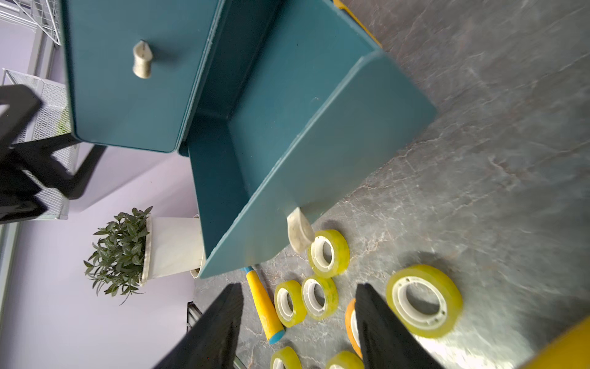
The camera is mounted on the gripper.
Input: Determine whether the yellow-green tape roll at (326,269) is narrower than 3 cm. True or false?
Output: false
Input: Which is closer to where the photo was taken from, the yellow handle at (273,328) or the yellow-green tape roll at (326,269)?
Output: the yellow-green tape roll
